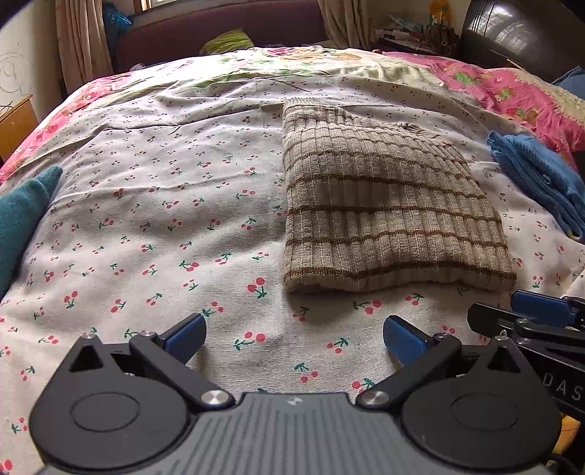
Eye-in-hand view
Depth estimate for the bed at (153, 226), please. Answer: Maybe 0.240 metres.
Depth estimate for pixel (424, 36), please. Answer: Maybe 1.105 metres.
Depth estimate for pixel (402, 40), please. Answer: Maybe 1.218 metres.
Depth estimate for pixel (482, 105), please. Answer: Maybe 0.516 metres.
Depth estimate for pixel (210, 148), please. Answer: Maybe 0.322 metres.
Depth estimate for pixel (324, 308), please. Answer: Maybe 0.173 metres.
